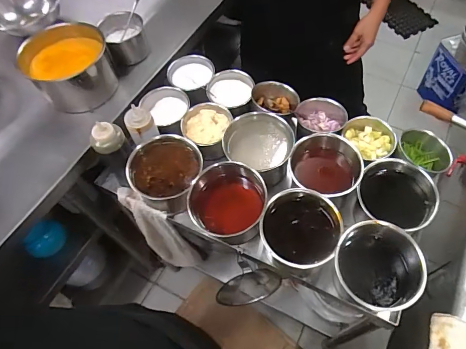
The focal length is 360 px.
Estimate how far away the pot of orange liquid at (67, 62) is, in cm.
89.3
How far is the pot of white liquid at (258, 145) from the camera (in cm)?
86.5
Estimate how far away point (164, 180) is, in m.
0.748
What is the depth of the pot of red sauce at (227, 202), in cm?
77.8
